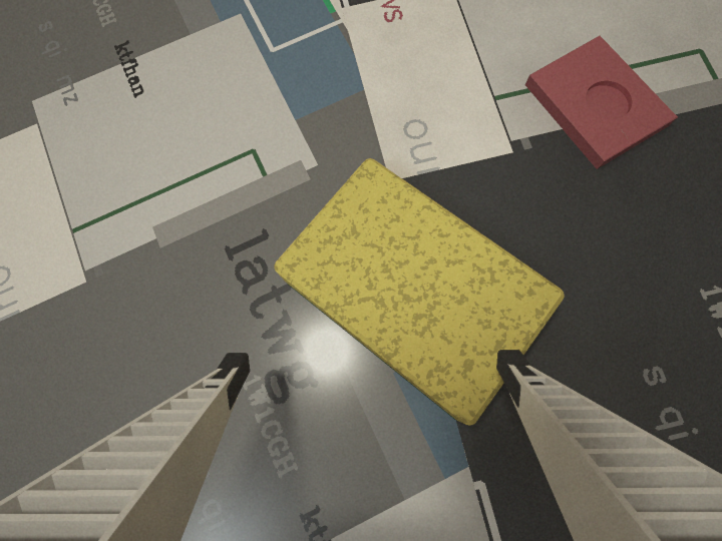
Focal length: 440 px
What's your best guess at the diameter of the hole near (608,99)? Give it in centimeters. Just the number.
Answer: 2.3
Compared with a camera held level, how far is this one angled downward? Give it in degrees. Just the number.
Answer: 74
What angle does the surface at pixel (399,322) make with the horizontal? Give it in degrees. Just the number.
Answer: 0
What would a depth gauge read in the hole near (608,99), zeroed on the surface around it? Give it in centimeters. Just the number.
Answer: 0.4
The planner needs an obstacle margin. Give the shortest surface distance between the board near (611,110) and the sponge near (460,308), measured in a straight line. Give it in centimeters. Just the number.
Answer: 7.6
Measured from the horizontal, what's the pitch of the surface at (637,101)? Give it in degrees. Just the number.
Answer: 2
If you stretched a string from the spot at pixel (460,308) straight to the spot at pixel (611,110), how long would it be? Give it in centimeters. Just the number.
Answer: 14.2
